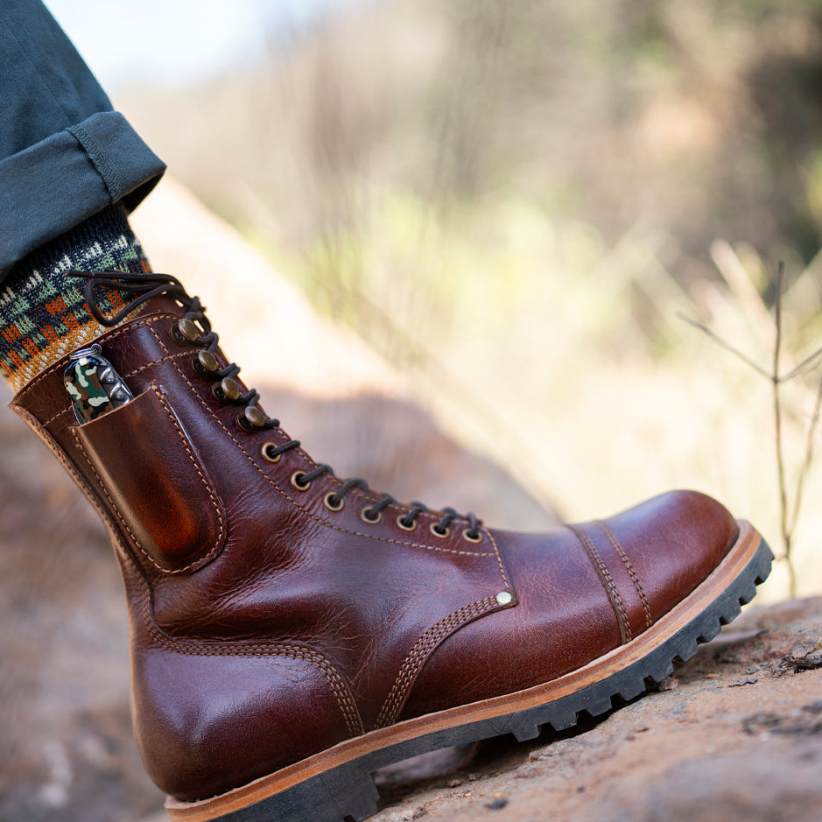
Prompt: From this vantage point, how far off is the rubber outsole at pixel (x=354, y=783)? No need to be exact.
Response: 54 cm

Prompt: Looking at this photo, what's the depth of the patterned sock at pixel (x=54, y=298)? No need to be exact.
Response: 51 cm

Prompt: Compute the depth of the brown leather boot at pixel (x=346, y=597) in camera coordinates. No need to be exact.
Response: 54 cm

